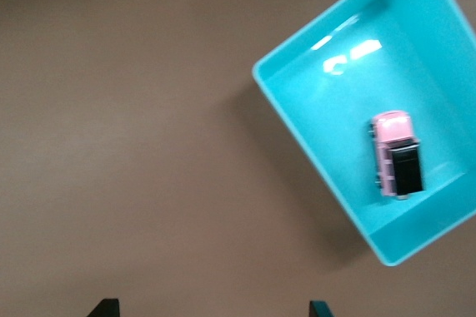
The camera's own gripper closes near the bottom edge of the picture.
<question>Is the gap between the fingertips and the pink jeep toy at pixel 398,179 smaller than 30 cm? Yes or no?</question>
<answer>No.</answer>
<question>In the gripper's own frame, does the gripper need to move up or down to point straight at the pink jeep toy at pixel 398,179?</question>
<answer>Up.</answer>
